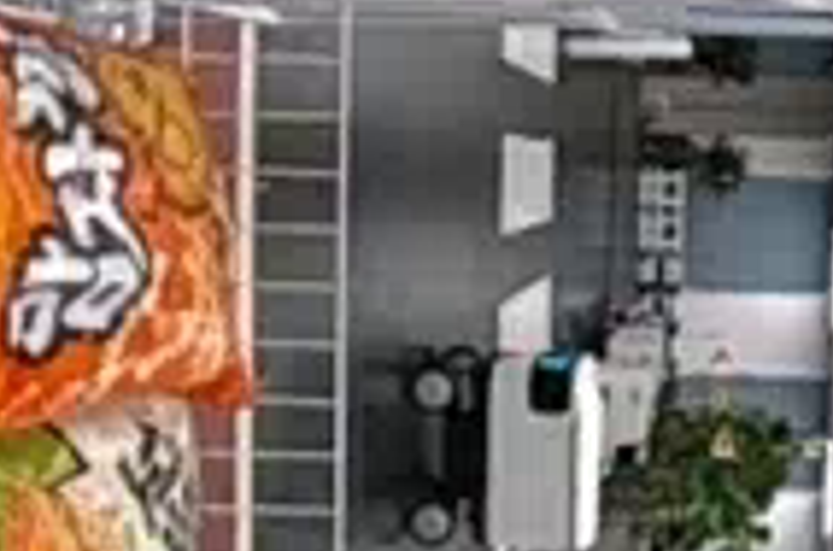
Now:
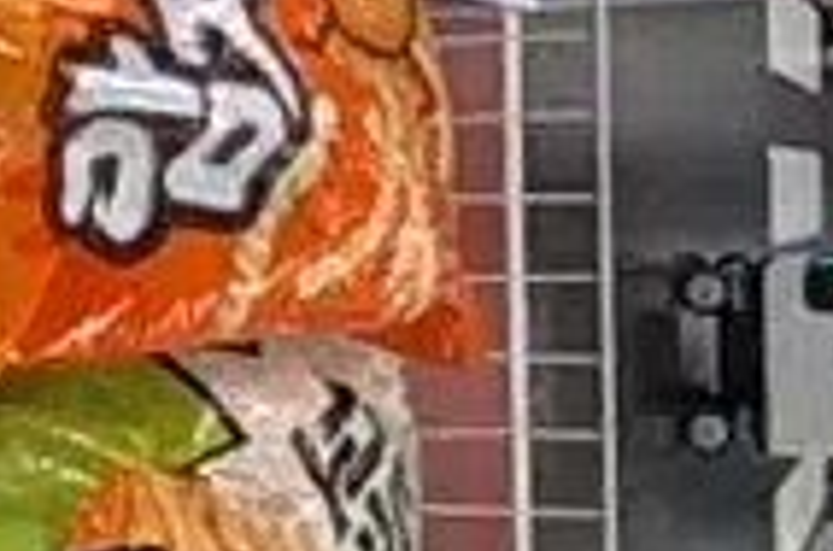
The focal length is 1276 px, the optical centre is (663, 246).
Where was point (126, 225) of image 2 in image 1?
[38, 345]
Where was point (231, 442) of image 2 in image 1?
[78, 469]
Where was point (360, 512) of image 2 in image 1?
[163, 516]
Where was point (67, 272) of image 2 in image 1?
[9, 376]
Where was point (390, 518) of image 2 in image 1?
[183, 518]
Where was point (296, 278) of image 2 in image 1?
[135, 367]
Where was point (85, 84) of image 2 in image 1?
[30, 271]
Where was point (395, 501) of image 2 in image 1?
[186, 504]
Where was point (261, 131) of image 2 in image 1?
[124, 284]
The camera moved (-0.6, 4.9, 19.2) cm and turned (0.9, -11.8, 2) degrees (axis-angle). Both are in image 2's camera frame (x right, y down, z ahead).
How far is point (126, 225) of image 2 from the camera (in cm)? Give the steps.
Match in image 1: (38, 345)
Lens distortion: small
With the camera's turn undone = (38, 345) rotated by (-0.9, 11.8, -2) degrees = (341, 373)
Parallax in x = 341 - 126 = 215 px
Pixels from centre = 341 - 663 = -322 px
Depth = (focal length * move right - pixels from centre * move ahead) / parallax = (1276 * (-0.6) - (-322) * 19.2) / 215 = (-765.6 - (-6182.4)) / 215 = 5416.8 / 215 = 25.2 cm
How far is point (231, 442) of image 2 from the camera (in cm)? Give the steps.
Match in image 1: (78, 469)
Lens distortion: small
With the camera's turn undone = (78, 469) rotated by (-0.9, 11.8, -2) degrees = (379, 489)
Parallax in x = 379 - 231 = 148 px
Pixels from centre = 379 - 663 = -284 px
Depth = (focal length * move right - pixels from centre * move ahead) / parallax = (1276 * (-0.6) - (-284) * 19.2) / 148 = (-765.6 - (-5452.8)) / 148 = 4687.2 / 148 = 31.7 cm
